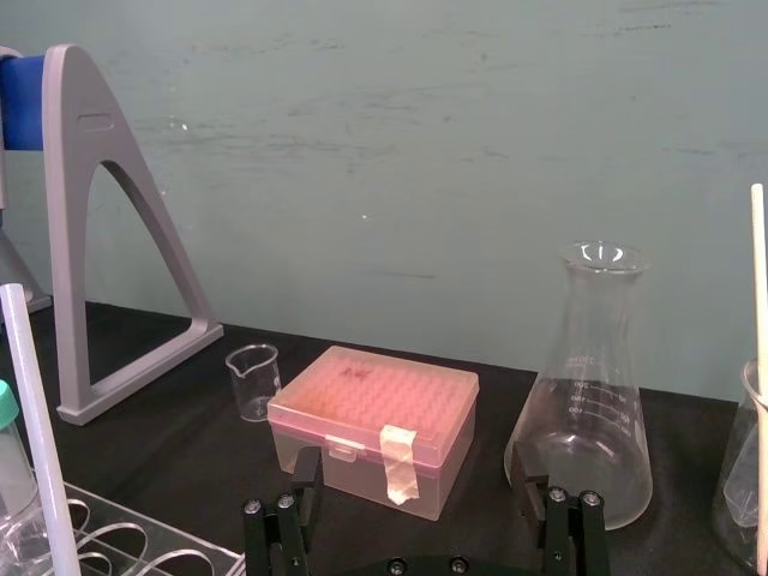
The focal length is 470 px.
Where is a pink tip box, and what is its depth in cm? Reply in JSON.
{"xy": [390, 420], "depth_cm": 28.1}
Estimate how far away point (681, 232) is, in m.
0.56
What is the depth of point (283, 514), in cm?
14.5
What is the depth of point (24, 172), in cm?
95.4
